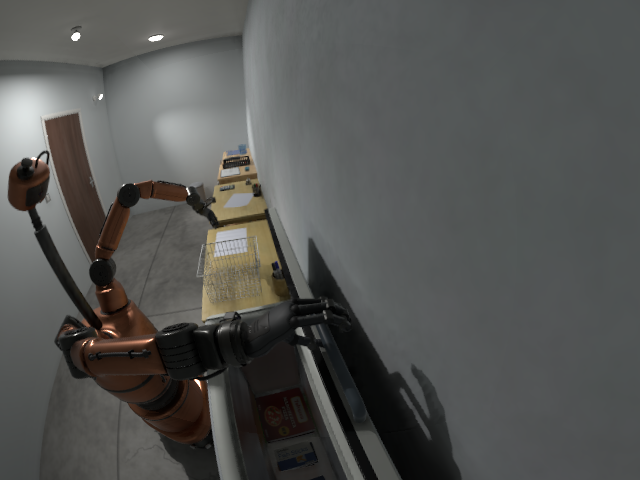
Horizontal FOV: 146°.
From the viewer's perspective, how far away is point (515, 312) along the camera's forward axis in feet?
0.484

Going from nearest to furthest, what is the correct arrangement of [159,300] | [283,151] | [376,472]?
[376,472] → [283,151] → [159,300]

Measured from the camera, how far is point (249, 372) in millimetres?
1140

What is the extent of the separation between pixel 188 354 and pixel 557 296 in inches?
15.15

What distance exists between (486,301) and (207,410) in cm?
145.9

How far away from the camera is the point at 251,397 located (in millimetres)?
1157

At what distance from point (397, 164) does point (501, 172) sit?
0.140 meters

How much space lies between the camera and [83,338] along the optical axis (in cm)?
29.9

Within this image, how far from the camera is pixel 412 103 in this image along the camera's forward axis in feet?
0.718

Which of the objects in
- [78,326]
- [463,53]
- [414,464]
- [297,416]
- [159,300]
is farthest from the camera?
[159,300]

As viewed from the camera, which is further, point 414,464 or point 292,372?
point 292,372

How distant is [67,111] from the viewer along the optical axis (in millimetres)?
1609

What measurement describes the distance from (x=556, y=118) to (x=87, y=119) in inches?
165.79

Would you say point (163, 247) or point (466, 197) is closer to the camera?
point (466, 197)

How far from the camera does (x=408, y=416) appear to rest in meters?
0.326

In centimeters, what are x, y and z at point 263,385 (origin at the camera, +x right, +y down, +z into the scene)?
(-32.5, 83.8, 125.5)

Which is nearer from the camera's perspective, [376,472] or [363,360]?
[376,472]

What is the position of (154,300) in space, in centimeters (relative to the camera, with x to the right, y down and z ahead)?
(-162.3, 59.3, 204.4)

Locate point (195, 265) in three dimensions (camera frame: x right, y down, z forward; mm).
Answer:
(-1369, 280, 2521)

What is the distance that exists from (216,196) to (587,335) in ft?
8.008

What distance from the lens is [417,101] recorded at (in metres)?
0.211

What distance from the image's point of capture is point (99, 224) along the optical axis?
8.276 ft

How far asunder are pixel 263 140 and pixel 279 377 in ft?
4.872
